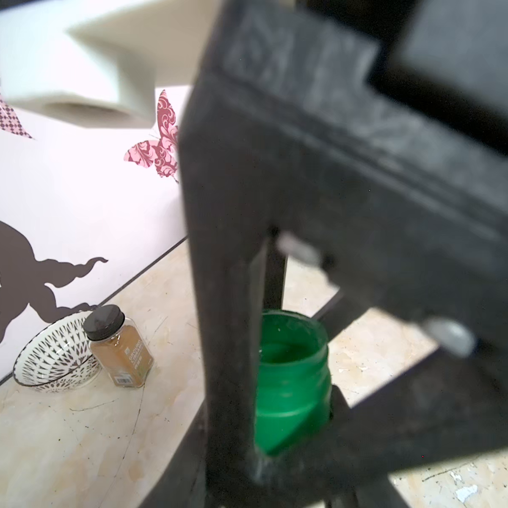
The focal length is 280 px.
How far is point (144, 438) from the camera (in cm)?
32.8
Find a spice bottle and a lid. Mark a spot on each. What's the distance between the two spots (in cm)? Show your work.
Spice bottle: at (120, 350), depth ≈ 34.3 cm
Lid: at (106, 320), depth ≈ 34.2 cm
Gap across the image ≈ 3.8 cm
Depth gap = 34.3 - 34.2 = 0.1 cm
Straight-line distance = √(gap across the image² + depth gap²) = √(3.8² + 0.1²) = 3.8 cm
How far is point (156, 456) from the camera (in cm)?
31.0
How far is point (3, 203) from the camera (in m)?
0.43
